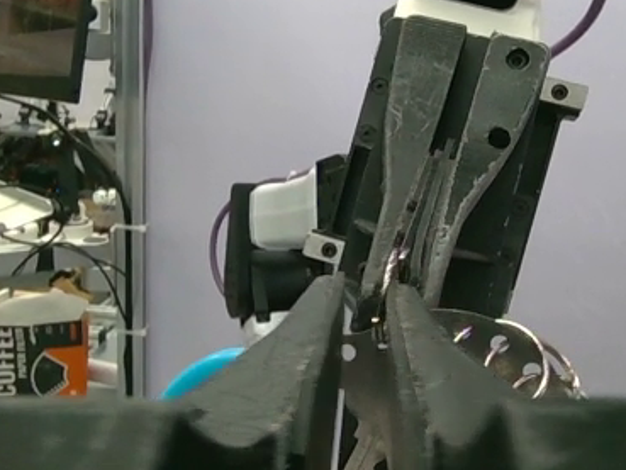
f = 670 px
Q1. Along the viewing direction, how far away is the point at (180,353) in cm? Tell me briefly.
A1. 84.8 cm from the camera.

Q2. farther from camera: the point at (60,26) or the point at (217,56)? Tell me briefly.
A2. The point at (217,56) is more distant.

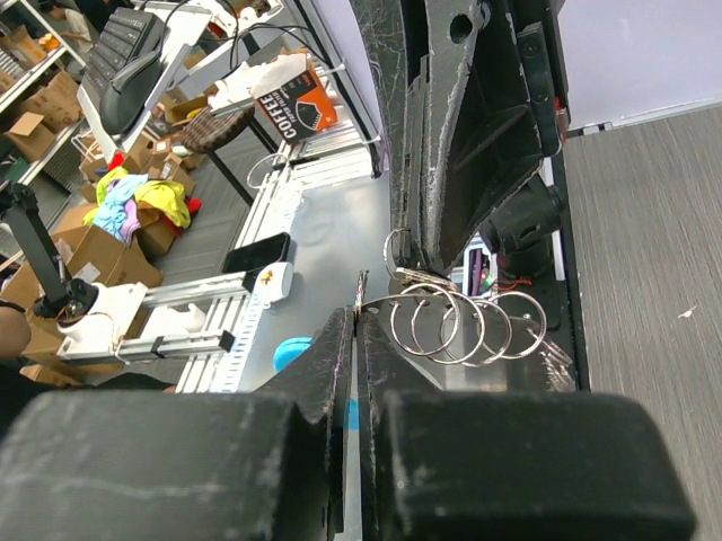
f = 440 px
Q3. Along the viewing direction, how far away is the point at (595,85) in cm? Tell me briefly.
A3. 66.6 cm from the camera.

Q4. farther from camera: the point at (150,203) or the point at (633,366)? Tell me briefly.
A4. The point at (150,203) is more distant.

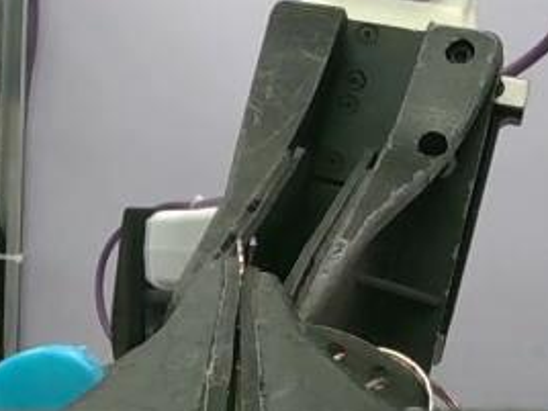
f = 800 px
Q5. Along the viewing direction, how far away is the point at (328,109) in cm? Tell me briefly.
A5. 23.1 cm from the camera.

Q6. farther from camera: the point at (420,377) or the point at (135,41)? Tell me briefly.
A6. The point at (135,41) is more distant.

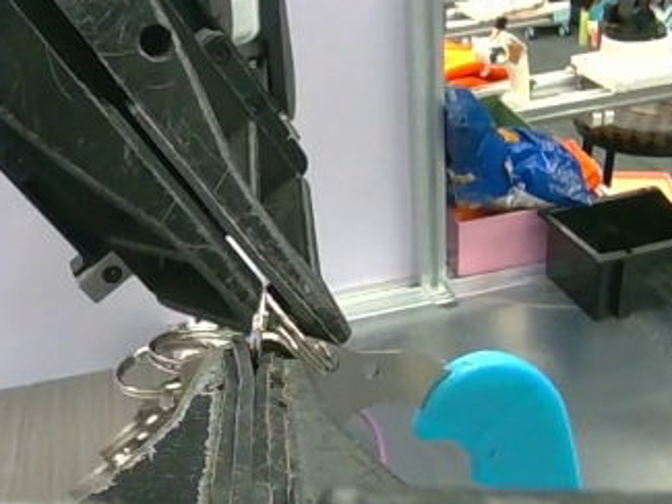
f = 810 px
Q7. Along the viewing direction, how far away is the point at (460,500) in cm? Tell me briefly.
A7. 3.5 cm from the camera.

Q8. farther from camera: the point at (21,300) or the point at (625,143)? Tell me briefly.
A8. The point at (625,143) is more distant.

